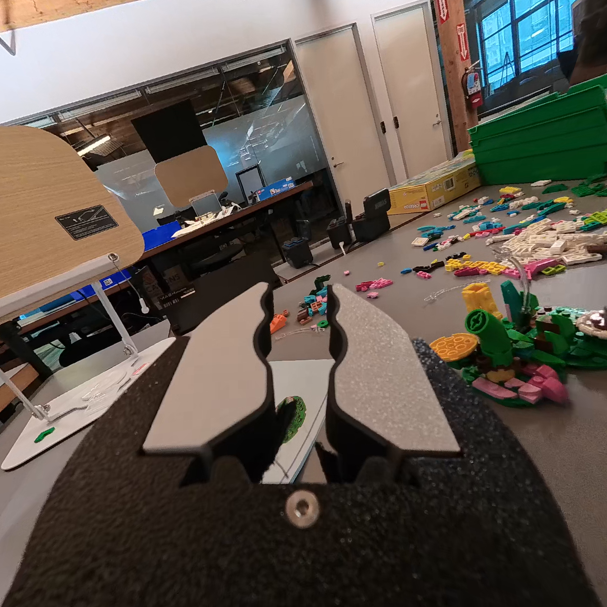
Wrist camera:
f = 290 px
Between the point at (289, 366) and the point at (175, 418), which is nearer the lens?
The point at (175, 418)
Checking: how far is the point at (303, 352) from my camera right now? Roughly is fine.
0.32 metres
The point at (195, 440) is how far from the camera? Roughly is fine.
0.06 metres
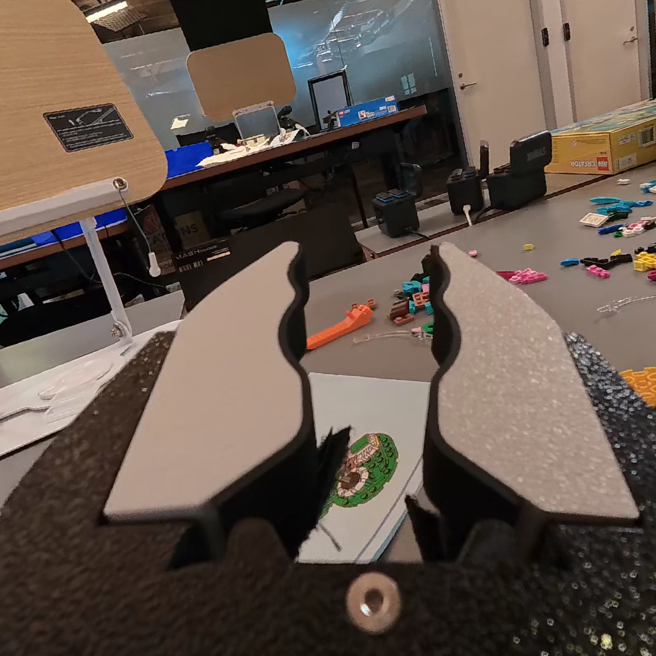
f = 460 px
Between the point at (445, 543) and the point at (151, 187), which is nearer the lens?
The point at (445, 543)
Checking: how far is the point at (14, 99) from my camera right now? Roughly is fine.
0.42 metres
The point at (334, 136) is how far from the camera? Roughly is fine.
1.66 metres
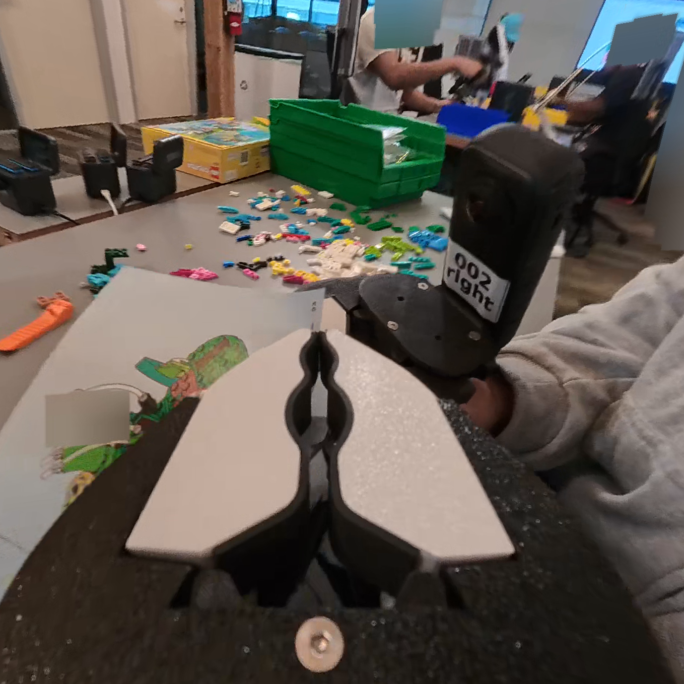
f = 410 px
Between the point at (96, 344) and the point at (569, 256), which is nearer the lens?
The point at (96, 344)
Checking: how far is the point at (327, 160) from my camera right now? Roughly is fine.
0.76 metres
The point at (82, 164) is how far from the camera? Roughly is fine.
0.57 metres
